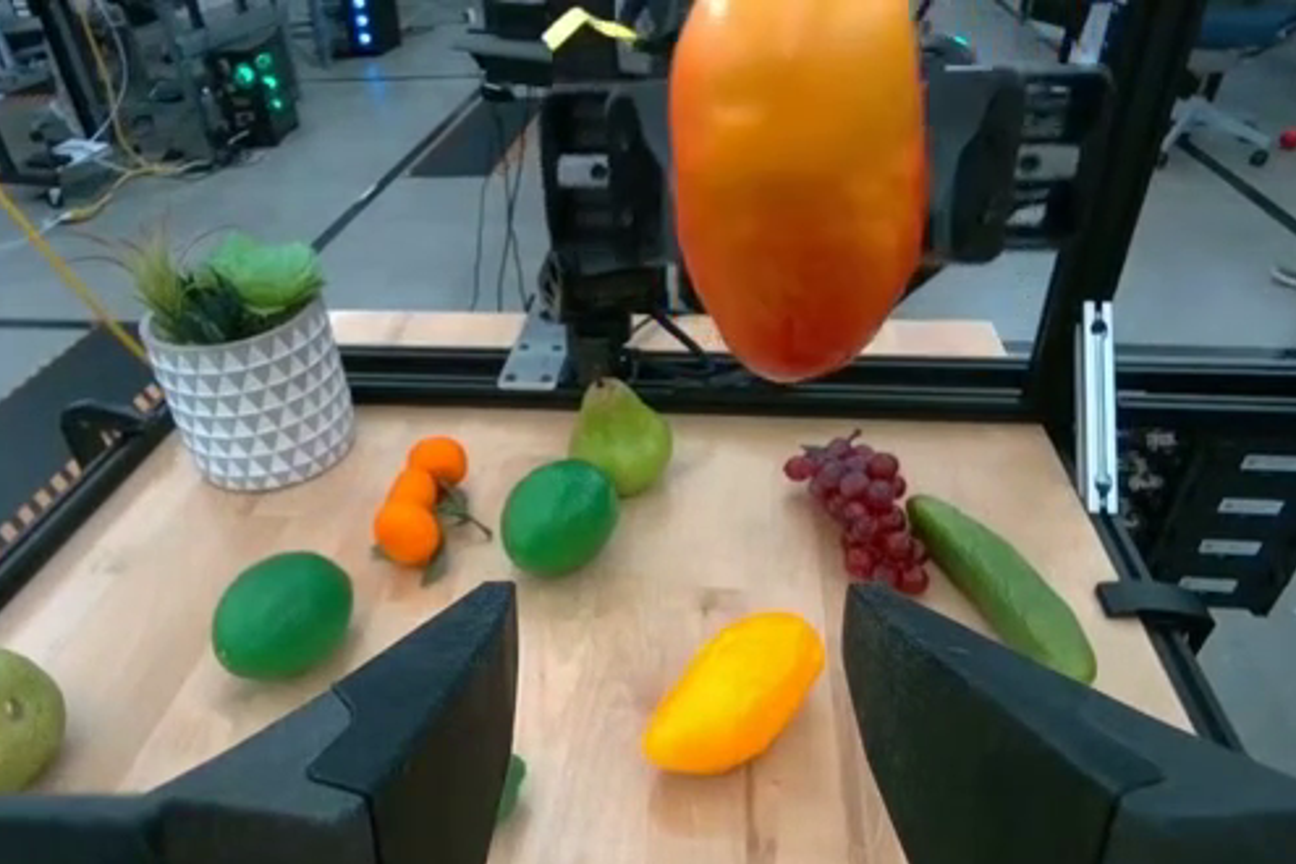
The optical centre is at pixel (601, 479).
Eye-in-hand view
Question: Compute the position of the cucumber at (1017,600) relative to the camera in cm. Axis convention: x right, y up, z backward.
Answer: (23.5, -6.8, -47.7)

